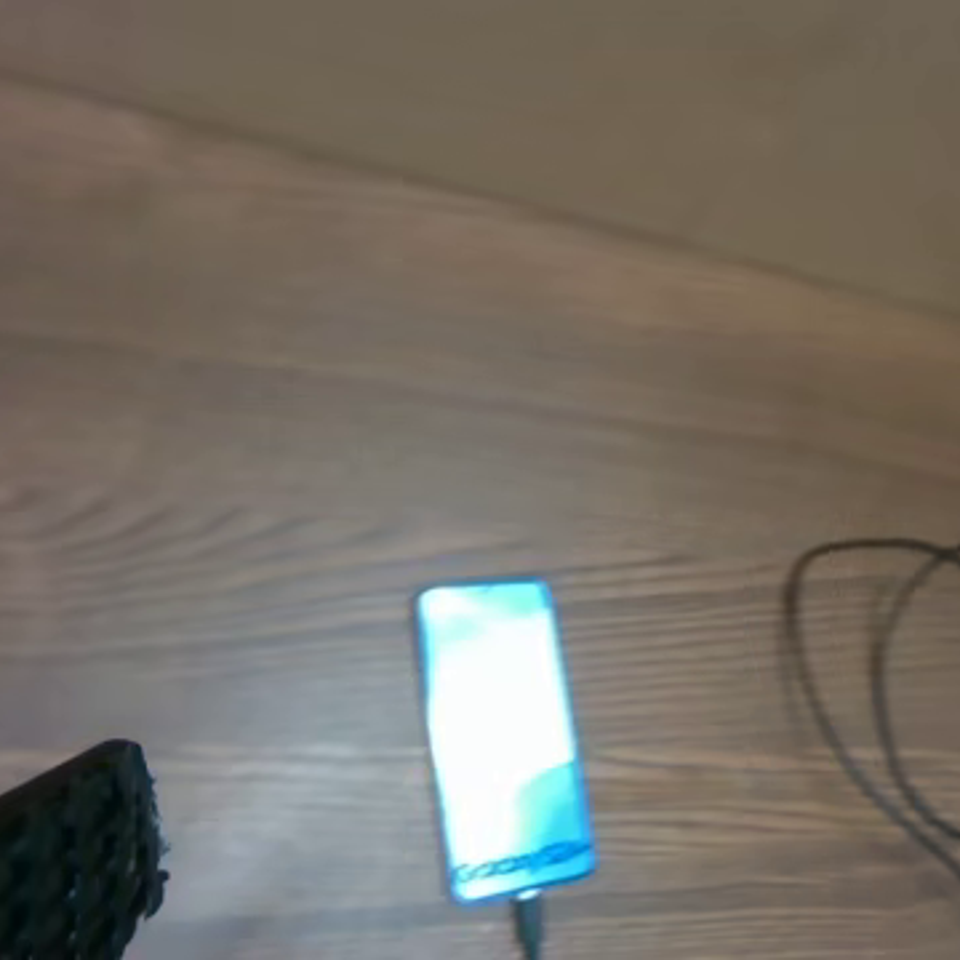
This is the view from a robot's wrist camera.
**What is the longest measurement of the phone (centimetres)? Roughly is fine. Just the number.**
15

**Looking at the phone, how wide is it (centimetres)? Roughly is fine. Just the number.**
8

